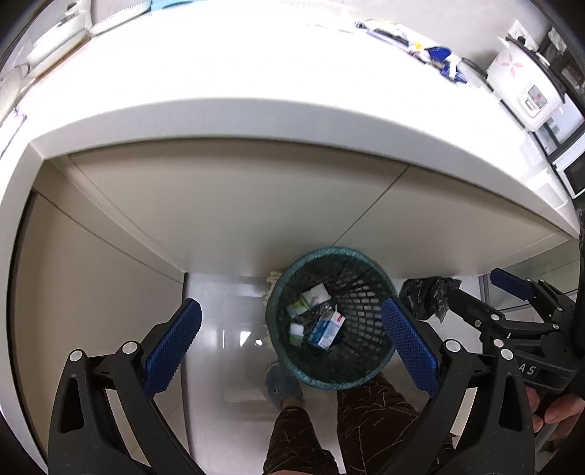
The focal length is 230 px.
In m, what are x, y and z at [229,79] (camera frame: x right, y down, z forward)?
(-0.042, -0.110, 0.122)

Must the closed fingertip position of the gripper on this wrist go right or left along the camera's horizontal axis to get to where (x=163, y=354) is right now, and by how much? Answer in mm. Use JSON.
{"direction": "left", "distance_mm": 47}

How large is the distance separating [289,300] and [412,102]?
1.641 feet

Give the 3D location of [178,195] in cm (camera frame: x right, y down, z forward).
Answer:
(-14.4, -5.8, 26.3)

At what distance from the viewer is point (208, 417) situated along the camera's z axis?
68.4cm

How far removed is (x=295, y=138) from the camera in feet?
0.502

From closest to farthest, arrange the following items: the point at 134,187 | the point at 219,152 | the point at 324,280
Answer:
the point at 219,152
the point at 134,187
the point at 324,280

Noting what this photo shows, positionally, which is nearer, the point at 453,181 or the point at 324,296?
the point at 453,181

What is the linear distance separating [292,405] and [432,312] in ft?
2.419

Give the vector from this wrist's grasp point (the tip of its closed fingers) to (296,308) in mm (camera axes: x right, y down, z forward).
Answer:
(17, 148, 450)

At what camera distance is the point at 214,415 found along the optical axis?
27.26 inches

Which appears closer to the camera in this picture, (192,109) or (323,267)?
(192,109)

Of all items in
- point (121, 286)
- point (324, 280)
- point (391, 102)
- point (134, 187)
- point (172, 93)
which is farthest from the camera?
point (324, 280)

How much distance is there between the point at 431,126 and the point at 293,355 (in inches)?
17.53

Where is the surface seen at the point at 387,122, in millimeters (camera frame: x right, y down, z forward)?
(68, -82, 131)

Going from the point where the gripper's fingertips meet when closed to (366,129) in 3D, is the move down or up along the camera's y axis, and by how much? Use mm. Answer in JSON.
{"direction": "up", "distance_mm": 113}

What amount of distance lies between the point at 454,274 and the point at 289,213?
3.325 ft

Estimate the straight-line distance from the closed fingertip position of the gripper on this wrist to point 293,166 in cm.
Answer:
13.8

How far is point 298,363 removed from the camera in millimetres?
391

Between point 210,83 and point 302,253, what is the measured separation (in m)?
0.410

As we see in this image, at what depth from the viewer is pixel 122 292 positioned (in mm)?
363

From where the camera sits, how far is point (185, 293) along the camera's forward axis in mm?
837

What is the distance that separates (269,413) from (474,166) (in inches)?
40.00

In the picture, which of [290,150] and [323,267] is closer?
[290,150]

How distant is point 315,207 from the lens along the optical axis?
0.300 metres

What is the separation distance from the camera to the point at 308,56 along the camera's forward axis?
148mm

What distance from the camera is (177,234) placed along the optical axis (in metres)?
0.401
